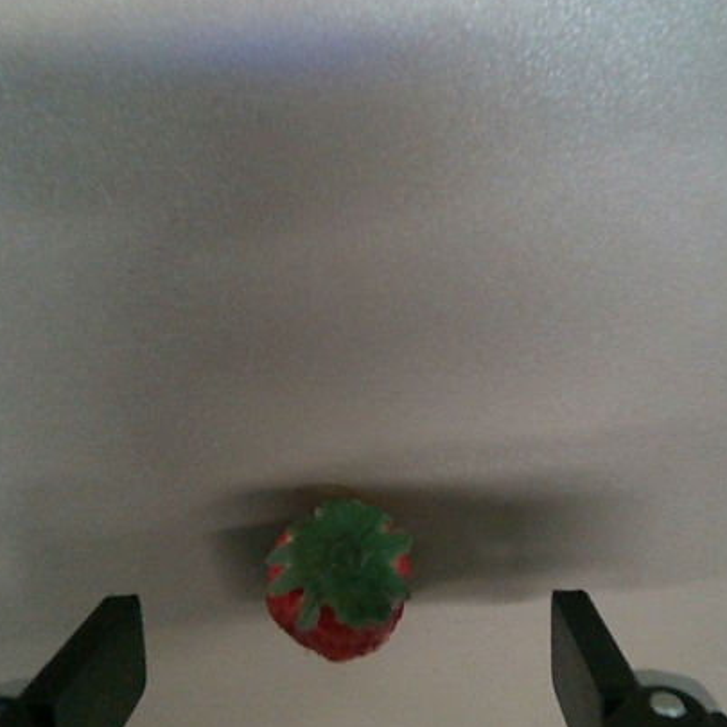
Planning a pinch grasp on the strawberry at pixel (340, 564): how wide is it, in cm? 3 cm
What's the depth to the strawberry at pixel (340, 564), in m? 0.14 m
